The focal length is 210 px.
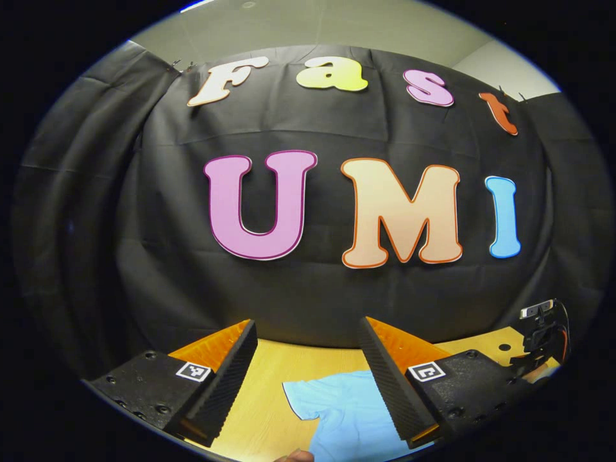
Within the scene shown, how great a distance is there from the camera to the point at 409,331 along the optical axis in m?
0.474

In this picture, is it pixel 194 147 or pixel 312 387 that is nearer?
pixel 312 387

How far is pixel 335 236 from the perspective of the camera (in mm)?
482

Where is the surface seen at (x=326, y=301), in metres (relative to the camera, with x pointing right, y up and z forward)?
(0.048, -0.207, 0.497)

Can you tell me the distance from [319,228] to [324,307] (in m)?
0.234

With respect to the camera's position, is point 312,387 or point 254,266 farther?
point 254,266

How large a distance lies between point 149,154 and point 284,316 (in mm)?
779

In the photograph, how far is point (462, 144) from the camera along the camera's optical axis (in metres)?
0.432

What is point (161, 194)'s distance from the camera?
0.527 meters

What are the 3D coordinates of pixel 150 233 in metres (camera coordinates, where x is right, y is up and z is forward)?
(-0.519, -0.006, 0.529)

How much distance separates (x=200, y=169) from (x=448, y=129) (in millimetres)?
766

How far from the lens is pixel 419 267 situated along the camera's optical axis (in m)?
0.458

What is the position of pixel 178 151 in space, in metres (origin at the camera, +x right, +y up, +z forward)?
(-0.432, 0.302, 0.537)

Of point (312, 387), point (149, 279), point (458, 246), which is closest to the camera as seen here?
point (312, 387)

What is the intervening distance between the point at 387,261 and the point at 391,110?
1.675 feet

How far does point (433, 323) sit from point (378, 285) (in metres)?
0.235

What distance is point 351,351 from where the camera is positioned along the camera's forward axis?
19.08 inches

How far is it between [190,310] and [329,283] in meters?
0.459

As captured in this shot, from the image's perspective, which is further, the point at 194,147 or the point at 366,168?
the point at 194,147

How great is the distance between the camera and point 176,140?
544 millimetres

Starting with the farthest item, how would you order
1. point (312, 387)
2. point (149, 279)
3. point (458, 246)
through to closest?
point (149, 279), point (458, 246), point (312, 387)

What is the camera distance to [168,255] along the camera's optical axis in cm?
53.2

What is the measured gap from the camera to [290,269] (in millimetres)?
498
